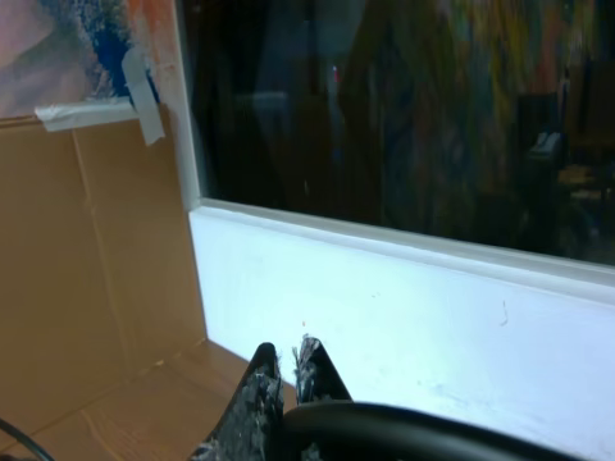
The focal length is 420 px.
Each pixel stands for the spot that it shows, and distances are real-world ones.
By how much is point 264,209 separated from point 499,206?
0.464 meters

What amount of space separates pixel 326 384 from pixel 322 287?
717 millimetres

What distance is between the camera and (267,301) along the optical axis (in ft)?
2.965

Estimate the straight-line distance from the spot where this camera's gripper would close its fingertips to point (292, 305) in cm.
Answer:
76.8

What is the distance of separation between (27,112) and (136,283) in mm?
412

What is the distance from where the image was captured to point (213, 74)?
35.62 inches

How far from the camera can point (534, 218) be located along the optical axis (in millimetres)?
578

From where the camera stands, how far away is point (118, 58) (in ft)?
2.677

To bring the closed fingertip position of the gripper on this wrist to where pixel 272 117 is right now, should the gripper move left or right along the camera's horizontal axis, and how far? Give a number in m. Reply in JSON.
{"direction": "left", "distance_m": 0.065}

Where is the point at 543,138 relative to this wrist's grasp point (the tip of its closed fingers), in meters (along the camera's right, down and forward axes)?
(0.307, -0.152, 0.454)

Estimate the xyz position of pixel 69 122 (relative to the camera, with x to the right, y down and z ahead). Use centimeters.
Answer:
(-45.7, -20.8, 76.4)

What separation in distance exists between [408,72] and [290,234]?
354 mm

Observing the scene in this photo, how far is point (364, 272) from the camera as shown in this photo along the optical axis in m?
0.711

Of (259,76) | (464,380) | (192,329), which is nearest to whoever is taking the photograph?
(464,380)

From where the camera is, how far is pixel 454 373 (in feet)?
2.120

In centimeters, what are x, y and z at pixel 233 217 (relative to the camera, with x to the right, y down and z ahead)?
(-16.5, -3.0, 91.5)

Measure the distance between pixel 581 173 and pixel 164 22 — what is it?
82.6cm

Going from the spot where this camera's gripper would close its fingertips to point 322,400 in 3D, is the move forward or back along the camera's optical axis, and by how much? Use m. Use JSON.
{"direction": "back", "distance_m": 0.028}

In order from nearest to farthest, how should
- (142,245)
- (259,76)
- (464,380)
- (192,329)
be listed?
(464,380), (259,76), (142,245), (192,329)

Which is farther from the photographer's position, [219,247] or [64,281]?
[219,247]

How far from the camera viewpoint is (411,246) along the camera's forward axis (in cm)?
66.1

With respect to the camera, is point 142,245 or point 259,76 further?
point 142,245

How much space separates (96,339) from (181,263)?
10.06 inches

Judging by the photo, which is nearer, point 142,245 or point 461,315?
point 461,315

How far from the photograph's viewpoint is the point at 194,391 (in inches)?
35.47

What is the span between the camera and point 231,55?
856 millimetres

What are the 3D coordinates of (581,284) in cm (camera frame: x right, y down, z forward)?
(32.4, 6.5, 51.4)
